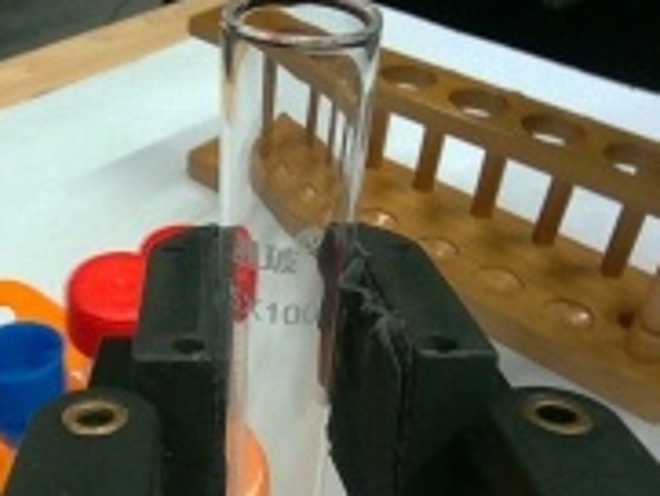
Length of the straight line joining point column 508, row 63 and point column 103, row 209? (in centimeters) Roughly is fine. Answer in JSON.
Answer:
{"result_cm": 31}
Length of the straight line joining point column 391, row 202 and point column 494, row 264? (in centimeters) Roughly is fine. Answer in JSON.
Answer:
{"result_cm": 6}
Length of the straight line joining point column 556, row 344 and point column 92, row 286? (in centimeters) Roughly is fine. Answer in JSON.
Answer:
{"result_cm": 22}
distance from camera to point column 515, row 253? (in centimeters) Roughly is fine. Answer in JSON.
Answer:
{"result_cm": 36}
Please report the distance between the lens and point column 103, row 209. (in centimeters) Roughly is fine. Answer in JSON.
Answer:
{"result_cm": 37}
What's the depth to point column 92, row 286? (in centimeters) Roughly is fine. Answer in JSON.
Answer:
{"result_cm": 14}
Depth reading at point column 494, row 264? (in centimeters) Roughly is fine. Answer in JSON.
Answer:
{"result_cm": 35}
